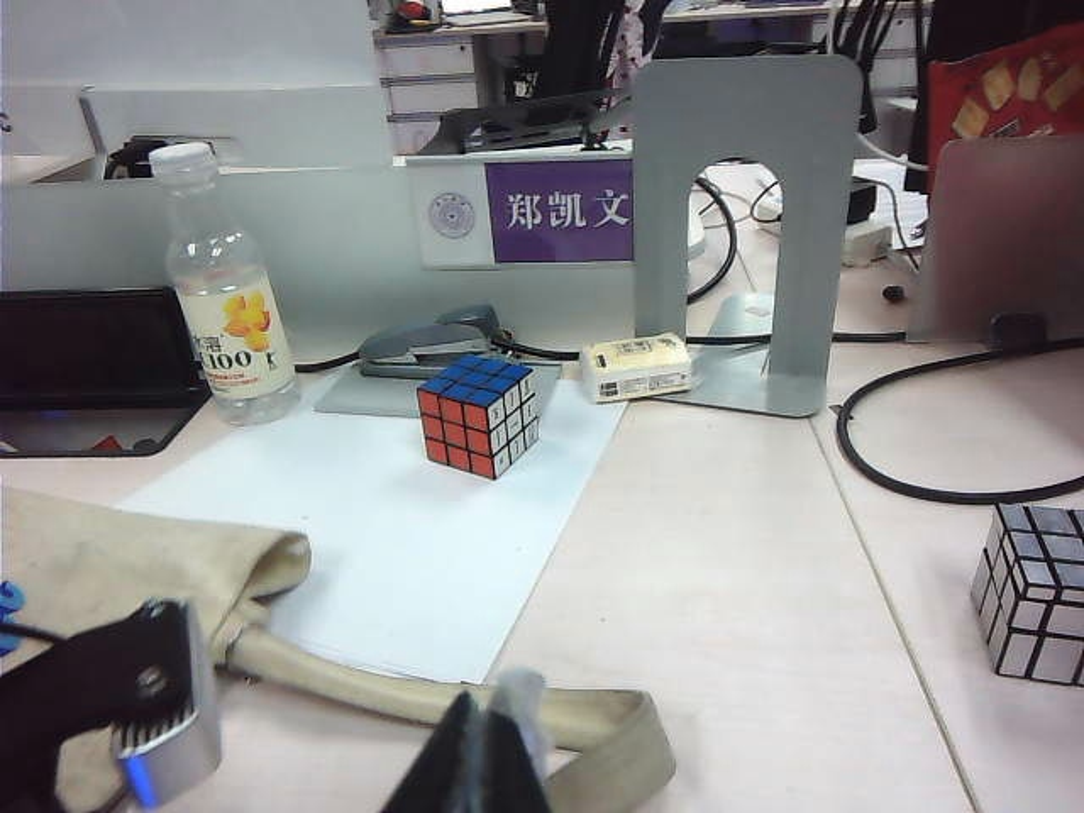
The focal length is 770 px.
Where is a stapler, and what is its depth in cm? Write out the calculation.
Pixel: (409, 351)
Edges: (359, 367), (498, 328)
Apparent size = √((498 − 359)² + (367 − 328)²) = 144 px
True size ≈ 12.5 cm
Distance from the camera = focal length × true size / apparent size = 770 × 12.5 / 144 = 66.8 cm
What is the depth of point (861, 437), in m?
0.523
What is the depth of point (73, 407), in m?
0.647
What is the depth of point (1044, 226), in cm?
57.9
